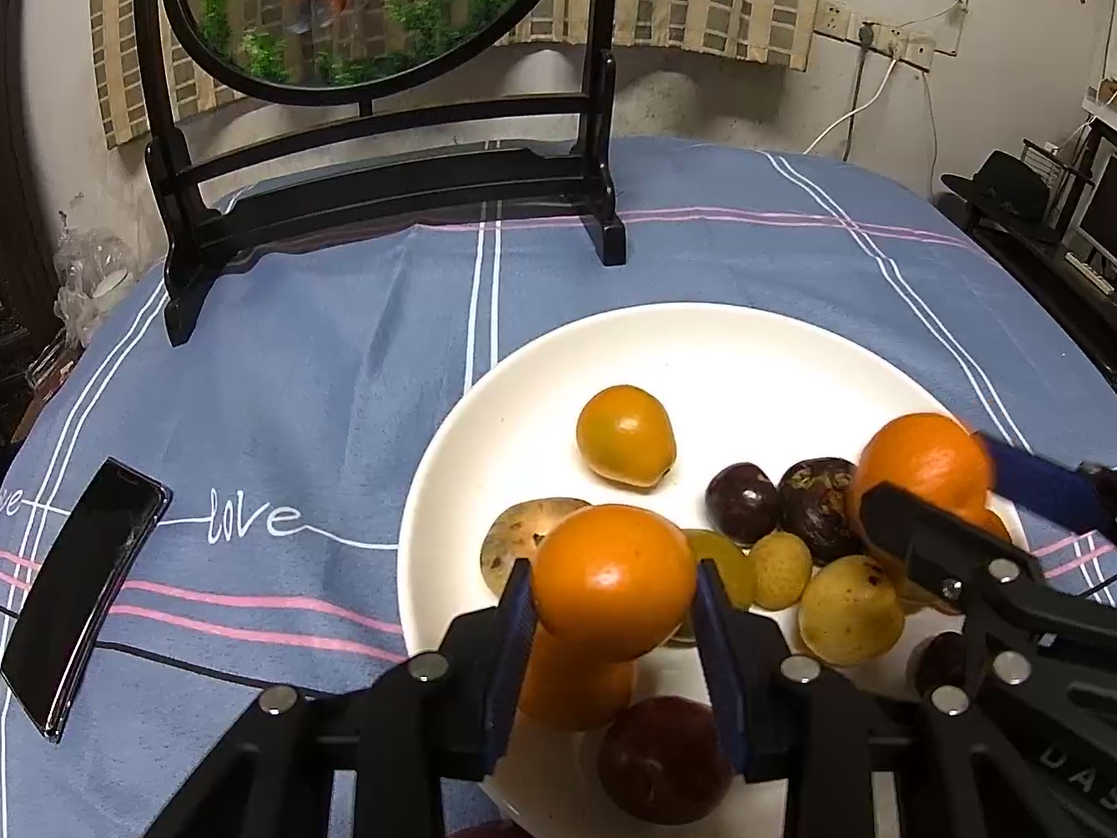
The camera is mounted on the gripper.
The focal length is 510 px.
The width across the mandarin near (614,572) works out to 0.035 m.
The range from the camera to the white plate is 0.246 m.
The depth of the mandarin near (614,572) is 0.098 m.
